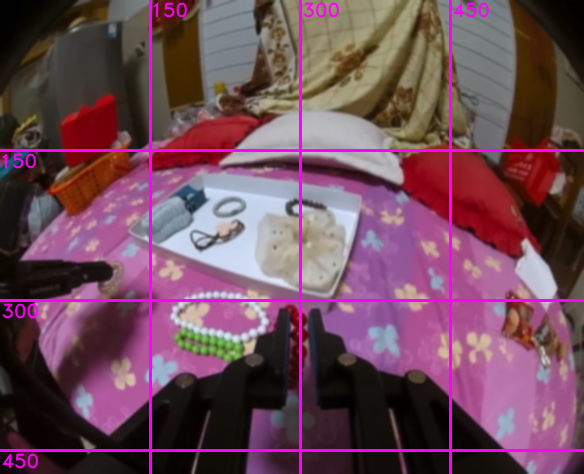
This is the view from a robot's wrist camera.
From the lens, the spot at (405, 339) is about 20.8 centimeters away.
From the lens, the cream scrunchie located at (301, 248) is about 26.1 centimeters away.
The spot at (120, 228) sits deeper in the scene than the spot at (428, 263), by 9.7 centimeters.
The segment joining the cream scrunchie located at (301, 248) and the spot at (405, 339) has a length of 15.6 centimeters.
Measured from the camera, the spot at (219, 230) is 32.2 centimeters away.
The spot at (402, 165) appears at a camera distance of 48.3 centimeters.
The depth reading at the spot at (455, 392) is 15.4 centimeters.
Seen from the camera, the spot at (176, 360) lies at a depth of 19.3 centimeters.
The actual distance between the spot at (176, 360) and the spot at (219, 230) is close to 19.7 centimeters.
